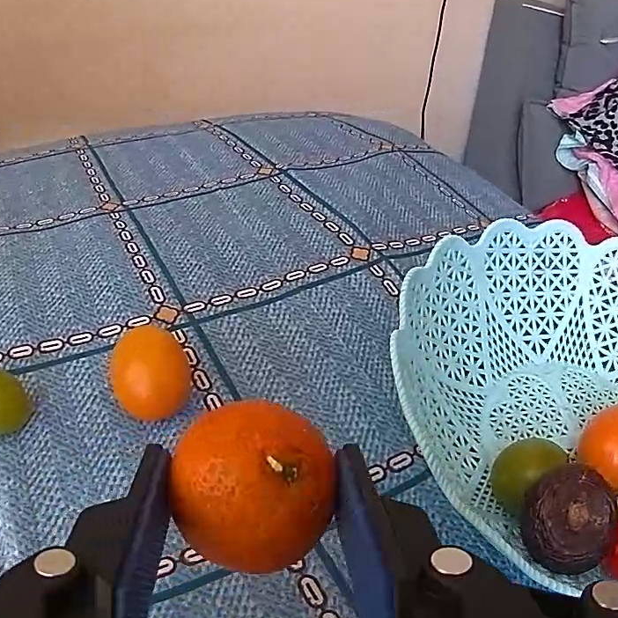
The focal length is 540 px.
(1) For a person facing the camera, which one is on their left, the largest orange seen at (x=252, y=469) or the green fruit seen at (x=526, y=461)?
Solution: the green fruit
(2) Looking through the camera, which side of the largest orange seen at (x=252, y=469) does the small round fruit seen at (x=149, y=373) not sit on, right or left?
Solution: right
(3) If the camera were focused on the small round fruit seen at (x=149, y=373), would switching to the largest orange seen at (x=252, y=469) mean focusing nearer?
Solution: yes
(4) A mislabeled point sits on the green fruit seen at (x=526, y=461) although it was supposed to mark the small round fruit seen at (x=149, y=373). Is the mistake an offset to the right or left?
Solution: right
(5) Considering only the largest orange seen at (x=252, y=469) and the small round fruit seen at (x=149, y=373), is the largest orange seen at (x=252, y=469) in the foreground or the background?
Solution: the foreground
